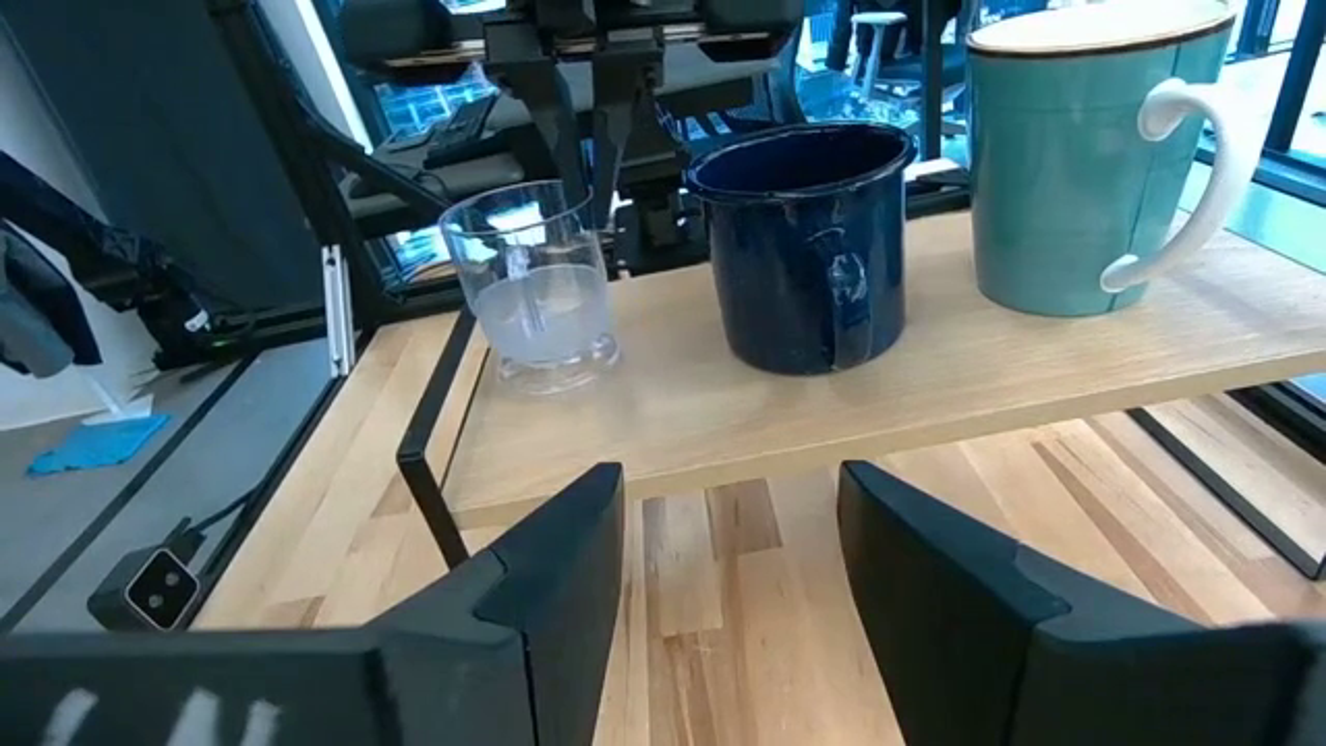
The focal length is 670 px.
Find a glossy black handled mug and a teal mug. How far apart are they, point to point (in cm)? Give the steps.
Glossy black handled mug: at (844, 216), depth ≈ 26.2 cm
Teal mug: at (1099, 94), depth ≈ 25.0 cm
Difference across the image ≈ 10.3 cm
Depth difference = 26.2 - 25.0 = 1.2 cm
Distance = √(difference across the image² + depth difference²) = √(10.3² + 1.2²) = 10.4 cm
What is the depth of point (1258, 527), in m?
0.369
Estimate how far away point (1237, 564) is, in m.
0.354
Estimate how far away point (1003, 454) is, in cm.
45.2
